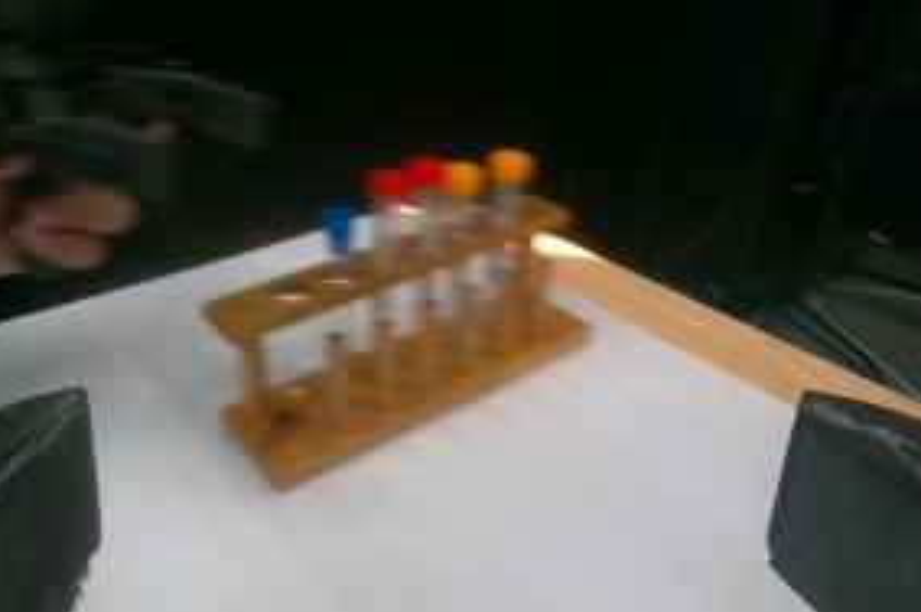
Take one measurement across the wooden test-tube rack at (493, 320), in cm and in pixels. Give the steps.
True span ≈ 9.7 cm
Edges: (374, 252), (428, 415)
Span in pixels = √((428 - 374)² + (415 - 252)²) = 172 px
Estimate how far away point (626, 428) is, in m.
0.404
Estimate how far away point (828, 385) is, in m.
0.462
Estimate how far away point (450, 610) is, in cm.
30.9
